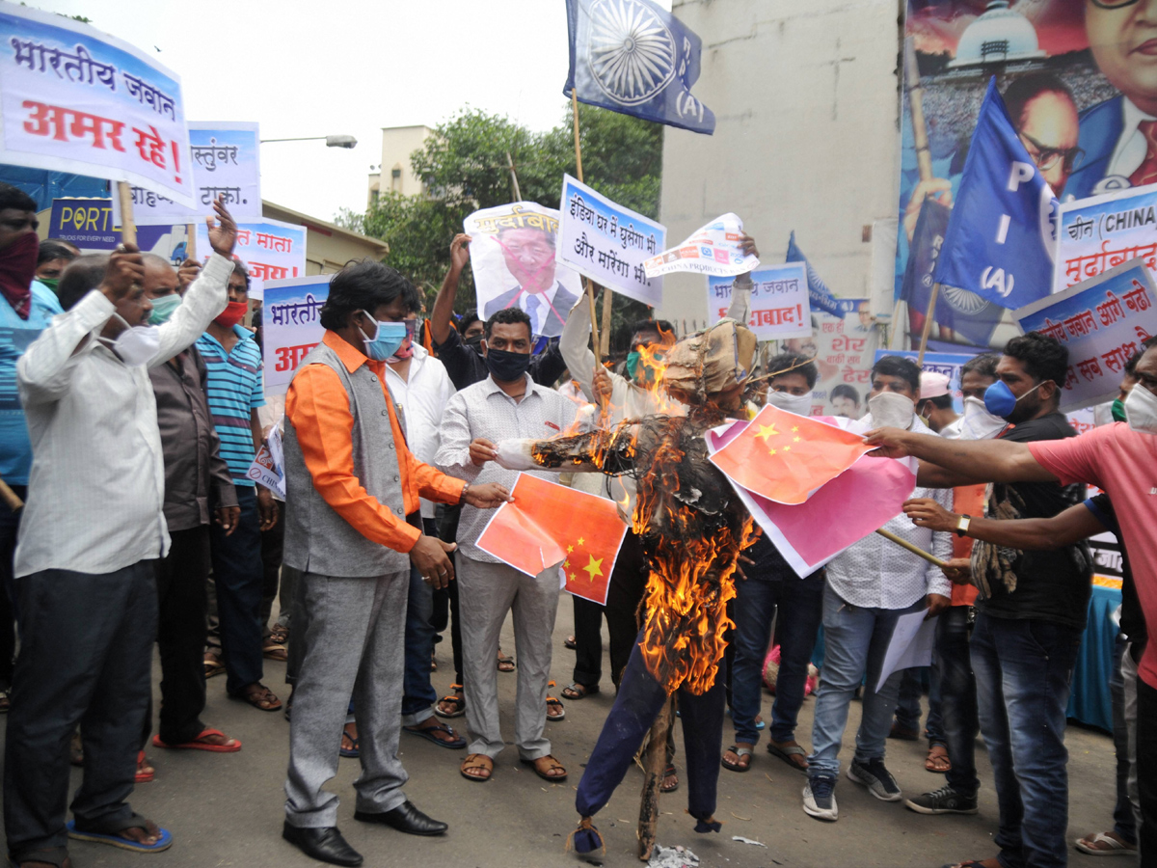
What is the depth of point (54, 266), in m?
4.90
